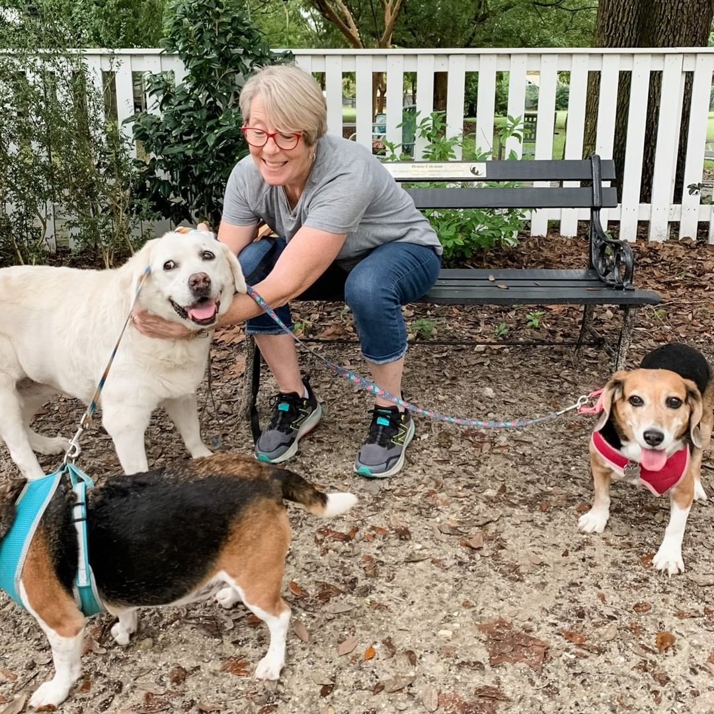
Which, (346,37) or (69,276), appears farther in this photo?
(346,37)

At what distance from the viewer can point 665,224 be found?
7070 millimetres

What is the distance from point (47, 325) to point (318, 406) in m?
1.51

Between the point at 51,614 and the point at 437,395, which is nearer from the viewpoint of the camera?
the point at 51,614

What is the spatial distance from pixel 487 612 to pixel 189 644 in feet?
3.56

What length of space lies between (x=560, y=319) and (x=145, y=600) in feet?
13.9

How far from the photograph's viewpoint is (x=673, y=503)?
9.51 ft

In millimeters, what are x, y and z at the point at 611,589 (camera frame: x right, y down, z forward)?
(984, 897, 2777)

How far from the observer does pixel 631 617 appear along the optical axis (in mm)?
2633

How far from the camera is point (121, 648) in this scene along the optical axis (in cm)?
252

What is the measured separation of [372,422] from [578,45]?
21448 mm

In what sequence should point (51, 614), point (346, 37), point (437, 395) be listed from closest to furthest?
1. point (51, 614)
2. point (437, 395)
3. point (346, 37)

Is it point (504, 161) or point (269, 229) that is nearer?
point (269, 229)

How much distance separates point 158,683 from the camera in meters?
2.38

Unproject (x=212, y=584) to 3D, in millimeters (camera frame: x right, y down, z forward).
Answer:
(-455, 717, 2266)

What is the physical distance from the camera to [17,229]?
244 inches

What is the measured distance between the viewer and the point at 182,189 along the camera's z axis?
5969 millimetres

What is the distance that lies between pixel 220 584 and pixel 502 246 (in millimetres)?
5169

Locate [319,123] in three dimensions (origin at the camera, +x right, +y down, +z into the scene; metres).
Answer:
(-0.17, -1.04, 3.19)

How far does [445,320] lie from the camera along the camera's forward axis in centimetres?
569

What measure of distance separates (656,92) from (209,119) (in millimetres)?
4349

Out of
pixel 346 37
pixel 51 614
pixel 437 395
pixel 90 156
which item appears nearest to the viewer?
pixel 51 614

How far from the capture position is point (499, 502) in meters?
3.36
